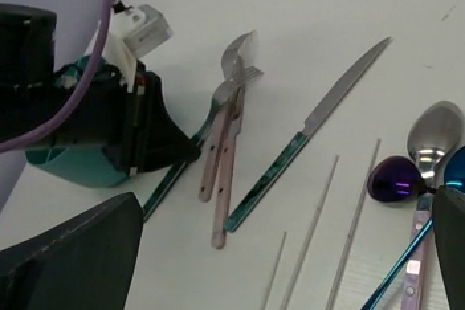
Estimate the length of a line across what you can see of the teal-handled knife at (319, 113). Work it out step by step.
Physical span ≈ 22.3 cm
Edge pixels: (226, 228), (379, 42)
Apparent span = sqrt((379 - 226)^2 + (228 - 42)^2) = 241 px
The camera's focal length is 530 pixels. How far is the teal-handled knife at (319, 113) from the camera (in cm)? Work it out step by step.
Depth = focal length * physical span / apparent span = 530 * 22.3 / 241 = 49.0 cm
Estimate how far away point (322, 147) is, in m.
0.47
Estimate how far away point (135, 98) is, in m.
0.47
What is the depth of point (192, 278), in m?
0.48
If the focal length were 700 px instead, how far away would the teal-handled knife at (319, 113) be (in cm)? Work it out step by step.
Depth = focal length * physical span / apparent span = 700 * 22.3 / 241 = 64.8 cm
